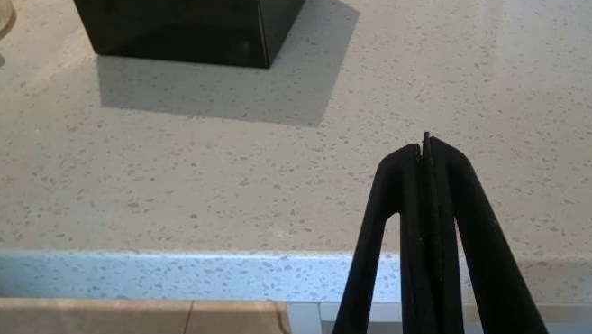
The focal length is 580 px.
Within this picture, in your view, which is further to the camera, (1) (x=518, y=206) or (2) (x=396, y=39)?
(2) (x=396, y=39)

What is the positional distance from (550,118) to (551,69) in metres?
0.048

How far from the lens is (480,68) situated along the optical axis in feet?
1.166

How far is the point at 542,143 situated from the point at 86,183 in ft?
0.801

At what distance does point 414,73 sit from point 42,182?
0.218 metres

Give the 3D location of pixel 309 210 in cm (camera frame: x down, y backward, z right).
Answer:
(2.1, -29.0, 0.7)

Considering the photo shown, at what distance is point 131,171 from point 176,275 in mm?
69

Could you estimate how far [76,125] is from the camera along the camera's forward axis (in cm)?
35.9

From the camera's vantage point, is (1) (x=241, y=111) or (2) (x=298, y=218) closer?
(2) (x=298, y=218)

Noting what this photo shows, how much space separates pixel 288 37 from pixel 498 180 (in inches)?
7.27

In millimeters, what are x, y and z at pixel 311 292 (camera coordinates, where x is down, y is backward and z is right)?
(61, -285, 8)

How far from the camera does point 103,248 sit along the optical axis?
0.289 m

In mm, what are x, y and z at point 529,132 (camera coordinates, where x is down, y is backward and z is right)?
(-20, -312, 130)

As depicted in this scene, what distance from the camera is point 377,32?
15.58 inches

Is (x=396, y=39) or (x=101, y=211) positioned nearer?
(x=101, y=211)

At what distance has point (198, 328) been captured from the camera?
4.072 ft

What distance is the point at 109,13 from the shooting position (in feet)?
1.278

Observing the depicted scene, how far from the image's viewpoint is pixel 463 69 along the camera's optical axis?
357 mm

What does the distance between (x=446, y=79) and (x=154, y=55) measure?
19.2cm

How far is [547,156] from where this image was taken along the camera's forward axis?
0.297m

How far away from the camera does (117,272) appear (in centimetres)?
29.2
